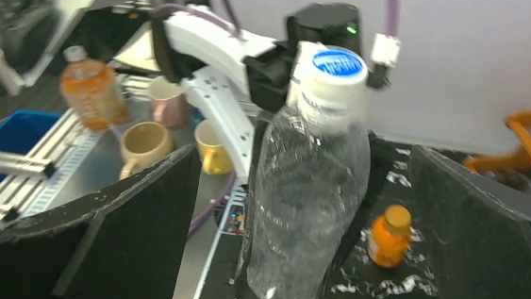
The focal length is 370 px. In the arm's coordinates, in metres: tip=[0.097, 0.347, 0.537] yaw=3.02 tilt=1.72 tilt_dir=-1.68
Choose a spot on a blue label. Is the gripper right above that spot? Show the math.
Blue label: at (336, 61)
Where the gripper would land: (292, 289)
Error right in the image ≈ 0.016 m
Error up in the image ≈ 0.042 m
Image right, in the arm's axes = (cos(yaw), sin(yaw)) = (cos(3.02), sin(3.02)) = (-0.993, 0.121)
Image up, in the arm's axes = (-sin(yaw), cos(yaw)) = (-0.121, -0.993)
Move = error right × image right + error up × image up = 0.016 × (-0.993, 0.121) + 0.042 × (-0.121, -0.993) = (-0.021, -0.040) m
Target = tip + move = (0.097, 0.347) + (-0.021, -0.040) = (0.076, 0.307) m
Length of the move = √((-0.021)² + (-0.040)²) = 0.045 m
Lined up (within 0.02 m)? 0.045 ≥ 0.02, so no
